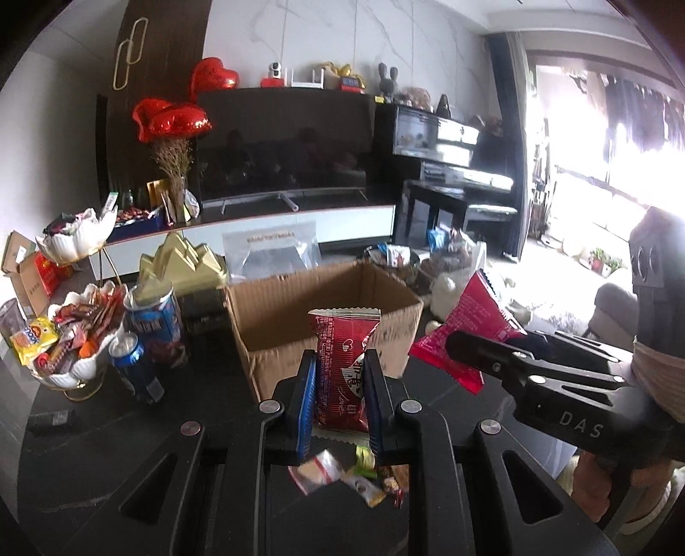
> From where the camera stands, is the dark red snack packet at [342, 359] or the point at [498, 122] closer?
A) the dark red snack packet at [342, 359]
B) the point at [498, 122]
A
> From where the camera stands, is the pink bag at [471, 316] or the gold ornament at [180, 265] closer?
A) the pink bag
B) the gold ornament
A
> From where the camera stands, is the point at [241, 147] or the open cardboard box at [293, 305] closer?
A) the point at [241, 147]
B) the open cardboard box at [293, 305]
B
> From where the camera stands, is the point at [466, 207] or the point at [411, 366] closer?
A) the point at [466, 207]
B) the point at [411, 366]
B
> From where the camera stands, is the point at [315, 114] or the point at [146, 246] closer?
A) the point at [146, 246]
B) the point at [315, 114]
A
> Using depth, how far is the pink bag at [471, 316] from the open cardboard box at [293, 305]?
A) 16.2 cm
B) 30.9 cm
B
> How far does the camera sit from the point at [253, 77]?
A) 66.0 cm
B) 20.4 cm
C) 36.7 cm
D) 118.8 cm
D
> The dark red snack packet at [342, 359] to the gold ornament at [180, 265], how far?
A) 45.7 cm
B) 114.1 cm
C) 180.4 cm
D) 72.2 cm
A
